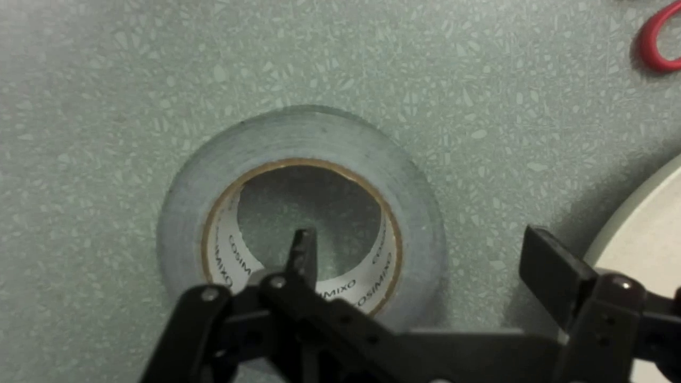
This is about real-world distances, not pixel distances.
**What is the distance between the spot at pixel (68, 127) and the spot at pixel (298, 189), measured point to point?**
About 11.8 cm

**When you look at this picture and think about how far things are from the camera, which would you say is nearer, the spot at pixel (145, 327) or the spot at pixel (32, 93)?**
The spot at pixel (32, 93)

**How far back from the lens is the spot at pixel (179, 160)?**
About 20.0 cm

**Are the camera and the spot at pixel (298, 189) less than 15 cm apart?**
No

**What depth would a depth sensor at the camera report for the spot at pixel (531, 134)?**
About 19.7 cm

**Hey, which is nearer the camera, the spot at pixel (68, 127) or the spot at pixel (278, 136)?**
The spot at pixel (278, 136)

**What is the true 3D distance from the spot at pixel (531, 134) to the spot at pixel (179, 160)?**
About 17.9 cm

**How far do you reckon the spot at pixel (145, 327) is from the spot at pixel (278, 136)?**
About 15.6 cm

